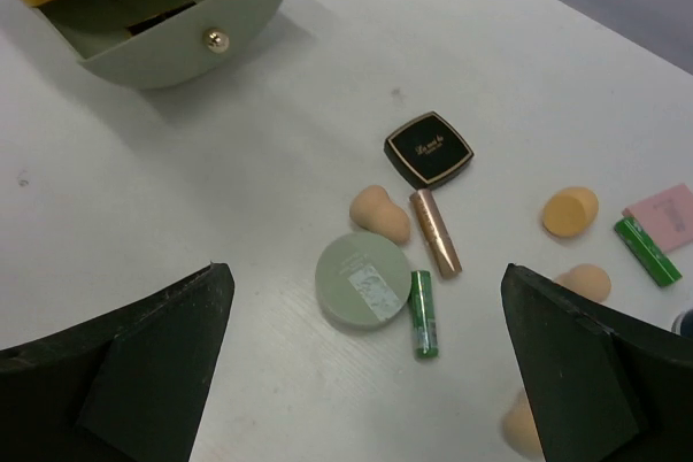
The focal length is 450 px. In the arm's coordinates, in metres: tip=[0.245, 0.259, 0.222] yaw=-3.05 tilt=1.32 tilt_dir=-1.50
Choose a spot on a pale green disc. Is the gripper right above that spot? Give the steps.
Pale green disc: pixel (364, 279)
Spot straight below the gripper: (343, 367)
Gap right in the picture ~ 0.014 m
Gap up in the picture ~ 0.062 m
Picture right, in the arm's axes = (cos(yaw), sin(yaw)) = (cos(-3.05), sin(-3.05)) = (-0.996, -0.091)
Picture up, in the arm's axes = (-sin(yaw), cos(yaw)) = (0.091, -0.996)
Move = gap right * picture right + gap up * picture up = 0.014 * (-0.996, -0.091) + 0.062 * (0.091, -0.996) = (-0.008, -0.063) m
New position = tip + move = (0.245, 0.259) + (-0.008, -0.063) = (0.237, 0.196) m
Distance to move = sqrt((-0.008)**2 + (-0.063)**2) = 0.064 m
Lined up (within 0.02 m)? 0.064 >= 0.02, so no
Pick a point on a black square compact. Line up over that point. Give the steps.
Black square compact: pixel (428, 148)
Spot straight below the gripper: (343, 367)
Gap right in the picture ~ 0.073 m
Gap up in the picture ~ 0.192 m
Picture right, in the arm's axes = (cos(yaw), sin(yaw)) = (cos(-3.05), sin(-3.05)) = (-0.996, -0.091)
Picture up, in the arm's axes = (-sin(yaw), cos(yaw)) = (0.091, -0.996)
Move = gap right * picture right + gap up * picture up = 0.073 * (-0.996, -0.091) + 0.192 * (0.091, -0.996) = (-0.055, -0.198) m
New position = tip + move = (0.245, 0.259) + (-0.055, -0.198) = (0.190, 0.061) m
Distance to move = sqrt((-0.055)**2 + (-0.198)**2) = 0.205 m
Lined up to begin with (within 0.02 m)? 0.205 >= 0.02, so no
